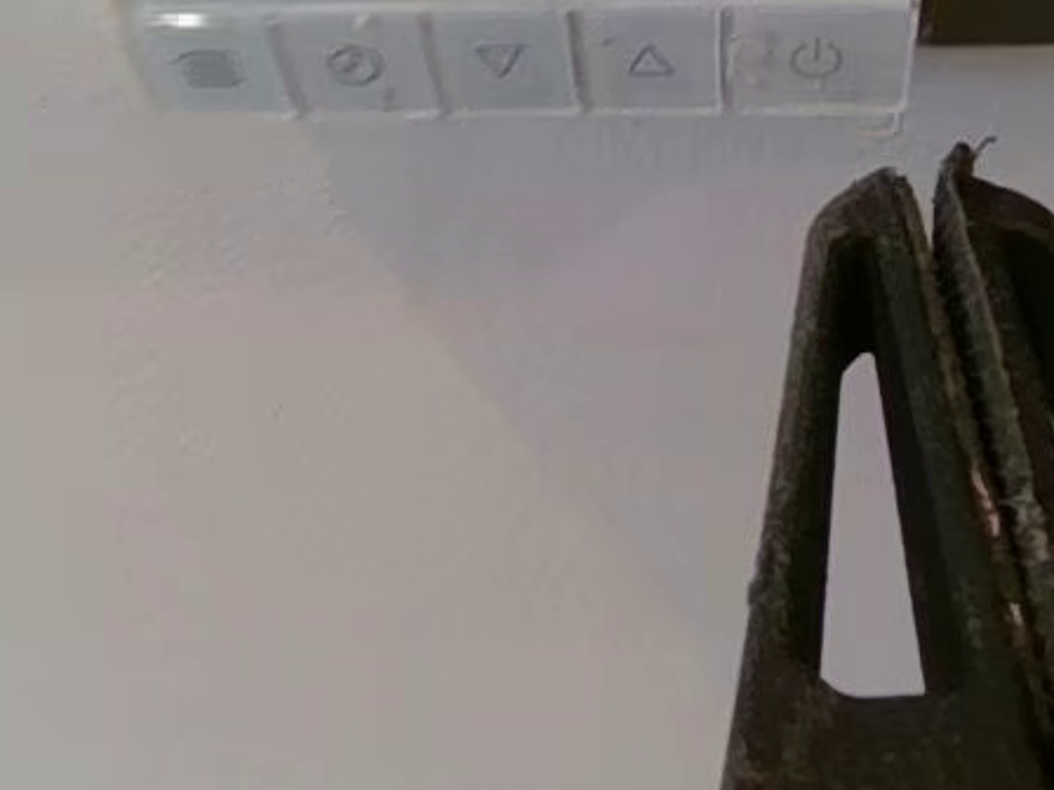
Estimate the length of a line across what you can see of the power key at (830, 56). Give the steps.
True size ≈ 2.0 cm
Endpoints: (728, 56), (911, 56)
Size in pixels = 911 - 728 = 183 px
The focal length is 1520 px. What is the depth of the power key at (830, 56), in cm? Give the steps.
Depth = focal length × true size / size in pixels = 1520 × 2.0 / 183 = 16.6 cm
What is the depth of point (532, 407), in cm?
24.7
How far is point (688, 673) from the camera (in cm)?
31.8
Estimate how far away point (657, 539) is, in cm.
28.0
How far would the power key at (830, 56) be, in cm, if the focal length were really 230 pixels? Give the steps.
Depth = focal length × true size / size in pixels = 230 × 2.0 / 183 = 2.5 cm
